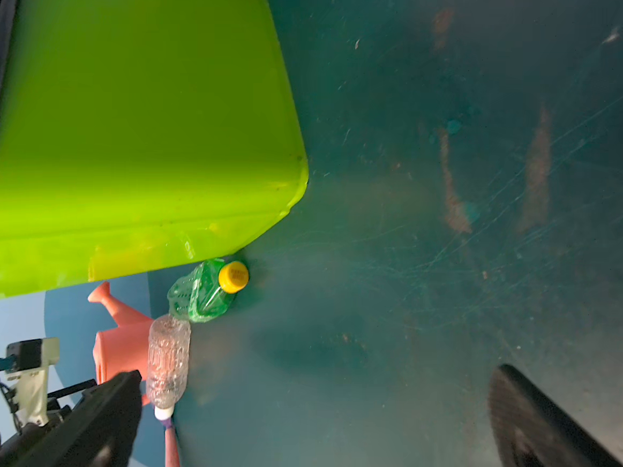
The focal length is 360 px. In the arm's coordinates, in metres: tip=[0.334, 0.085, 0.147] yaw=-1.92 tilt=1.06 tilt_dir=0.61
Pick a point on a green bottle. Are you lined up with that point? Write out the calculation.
Green bottle: at (201, 294)
Where the gripper would land if it went straight down: (530, 302)
Offset right in the picture ~ -0.348 m
Offset up in the picture ~ -0.056 m (measured parallel to the ground, though from here the point appears above the landing spot)
Picture right, in the arm's axes = (cos(yaw), sin(yaw)) = (cos(-1.92), sin(-1.92)) = (-0.342, -0.940)
Picture up, in the arm's axes = (-sin(yaw), cos(yaw)) = (0.940, -0.342)
Move = offset right * picture right + offset up * picture up = -0.348 * (-0.342, -0.940) + (-0.056) * (0.940, -0.342) = (0.066, 0.346) m
Target = tip + move = (0.334, 0.085) + (0.066, 0.346) = (0.400, 0.431) m
Length of the move = sqrt(0.066**2 + 0.346**2) = 0.352 m
Lined up (within 0.02 m)? 0.352 >= 0.02, so no
